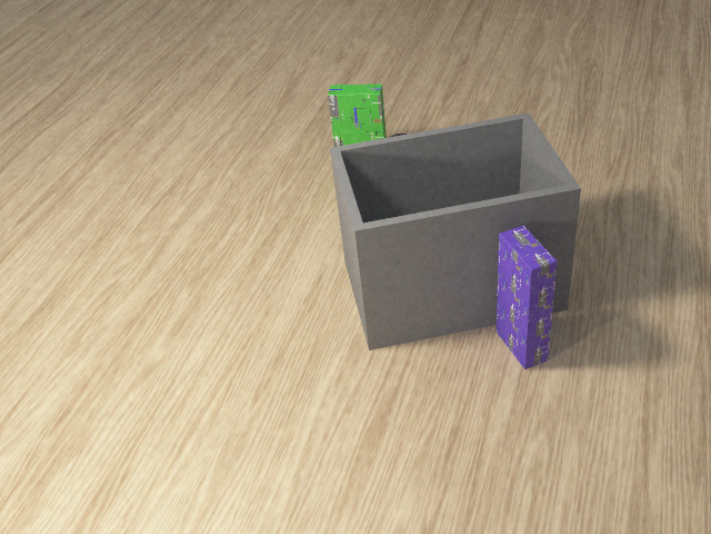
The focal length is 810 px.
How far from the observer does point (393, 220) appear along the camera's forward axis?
102.7 cm

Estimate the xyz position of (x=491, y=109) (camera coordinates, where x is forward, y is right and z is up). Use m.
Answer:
(1.629, 0.276, 0.318)

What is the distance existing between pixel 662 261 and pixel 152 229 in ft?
2.804

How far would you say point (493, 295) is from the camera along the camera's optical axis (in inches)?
44.77

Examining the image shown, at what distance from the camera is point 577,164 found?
4.790 ft

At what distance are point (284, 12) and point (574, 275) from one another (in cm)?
118.4

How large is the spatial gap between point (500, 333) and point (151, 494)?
51.6 cm

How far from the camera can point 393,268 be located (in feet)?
3.512

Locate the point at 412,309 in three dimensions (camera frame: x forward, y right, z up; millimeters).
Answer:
(1126, 80, -60)

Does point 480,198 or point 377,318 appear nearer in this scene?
point 377,318

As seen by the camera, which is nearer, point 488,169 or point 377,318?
point 377,318

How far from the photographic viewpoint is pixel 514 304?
3.505ft

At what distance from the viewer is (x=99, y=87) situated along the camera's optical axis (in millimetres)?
1852

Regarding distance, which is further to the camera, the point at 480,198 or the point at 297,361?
the point at 480,198

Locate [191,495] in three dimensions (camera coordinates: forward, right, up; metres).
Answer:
(1.007, -0.202, -0.283)

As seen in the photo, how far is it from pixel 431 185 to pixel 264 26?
0.987 meters

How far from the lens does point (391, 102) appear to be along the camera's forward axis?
1684 mm

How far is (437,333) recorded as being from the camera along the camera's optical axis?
1165 millimetres

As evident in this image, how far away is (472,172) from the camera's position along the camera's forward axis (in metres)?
1.227

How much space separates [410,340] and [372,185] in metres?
0.239

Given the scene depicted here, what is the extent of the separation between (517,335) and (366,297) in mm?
212
